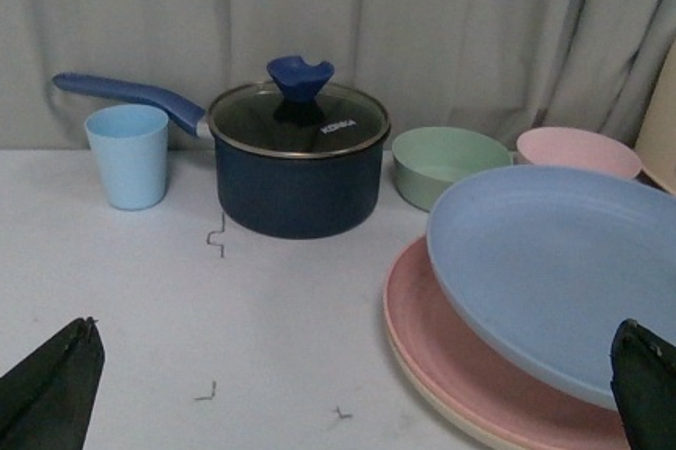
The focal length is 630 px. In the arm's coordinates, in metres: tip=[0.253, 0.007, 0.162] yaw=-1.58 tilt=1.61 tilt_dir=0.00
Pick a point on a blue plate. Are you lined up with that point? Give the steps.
Blue plate: pixel (546, 254)
Going straight down, the gripper lands: below the image
Error right in the image ≈ 0.188 m
Error up in the image ≈ 0.305 m
Image right, in the arm's axes = (cos(yaw), sin(yaw)) = (cos(-1.58), sin(-1.58)) = (-0.009, -1.000)
Image up, in the arm's axes = (-sin(yaw), cos(yaw)) = (1.000, -0.009)
Move = error right · image right + error up · image up = 0.188 · (-0.009, -1.000) + 0.305 · (1.000, -0.009) = (0.303, -0.191) m
Target = tip + move = (0.253, 0.007) + (0.303, -0.191) = (0.556, -0.184) m
Length of the move = √(0.303² + (-0.191)²) = 0.358 m
Lined up (within 0.02 m)? 0.358 ≥ 0.02, so no
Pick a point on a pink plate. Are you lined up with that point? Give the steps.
Pink plate: pixel (497, 403)
Going straight down, the gripper lands: below the image
Error right in the image ≈ 0.135 m
Error up in the image ≈ 0.211 m
Image right, in the arm's axes = (cos(yaw), sin(yaw)) = (cos(-1.58), sin(-1.58)) = (-0.009, -1.000)
Image up, in the arm's axes = (-sin(yaw), cos(yaw)) = (1.000, -0.009)
Move = error right · image right + error up · image up = 0.135 · (-0.009, -1.000) + 0.211 · (1.000, -0.009) = (0.210, -0.137) m
Target = tip + move = (0.253, 0.007) + (0.210, -0.137) = (0.463, -0.130) m
Length of the move = √(0.210² + (-0.137)²) = 0.251 m
Lined up (within 0.02 m)? 0.251 ≥ 0.02, so no
